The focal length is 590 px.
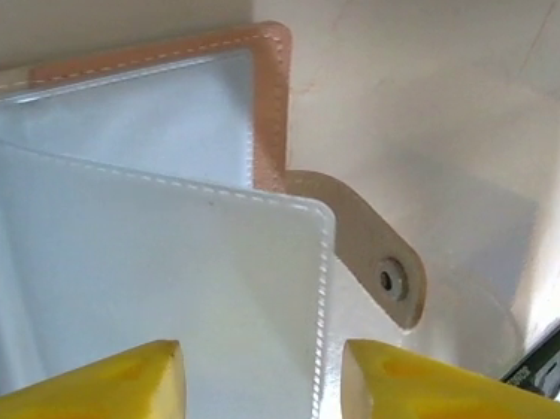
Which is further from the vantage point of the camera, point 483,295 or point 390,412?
point 483,295

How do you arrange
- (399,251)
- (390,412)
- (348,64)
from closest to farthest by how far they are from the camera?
(390,412) < (399,251) < (348,64)

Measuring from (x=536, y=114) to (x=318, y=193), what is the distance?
147 mm

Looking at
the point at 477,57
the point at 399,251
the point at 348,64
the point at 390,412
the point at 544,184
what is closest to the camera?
the point at 390,412

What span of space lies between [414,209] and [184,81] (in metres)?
0.125

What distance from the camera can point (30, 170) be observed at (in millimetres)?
97

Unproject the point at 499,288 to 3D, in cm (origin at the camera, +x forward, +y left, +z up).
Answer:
(31.2, -11.3, -4.0)

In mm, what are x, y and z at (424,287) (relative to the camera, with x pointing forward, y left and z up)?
(130, -31, -16)

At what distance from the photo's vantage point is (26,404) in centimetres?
7.2

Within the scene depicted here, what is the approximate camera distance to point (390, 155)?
0.614 ft

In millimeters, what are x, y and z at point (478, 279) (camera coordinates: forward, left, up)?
(286, -94, -33)

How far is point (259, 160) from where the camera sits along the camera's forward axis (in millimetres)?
135

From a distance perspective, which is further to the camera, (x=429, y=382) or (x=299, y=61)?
(x=299, y=61)

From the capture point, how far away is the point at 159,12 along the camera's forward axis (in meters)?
0.109

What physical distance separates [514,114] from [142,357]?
20.0 centimetres

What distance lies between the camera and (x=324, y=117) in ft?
0.515

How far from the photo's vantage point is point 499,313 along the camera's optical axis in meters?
0.328

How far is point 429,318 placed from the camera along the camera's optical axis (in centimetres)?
26.4

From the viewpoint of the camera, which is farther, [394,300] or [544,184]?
[544,184]

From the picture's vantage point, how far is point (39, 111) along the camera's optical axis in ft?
0.304

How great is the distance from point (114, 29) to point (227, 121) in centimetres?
3.0

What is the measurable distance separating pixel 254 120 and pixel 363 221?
0.036 meters

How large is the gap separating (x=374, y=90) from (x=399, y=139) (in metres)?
0.026
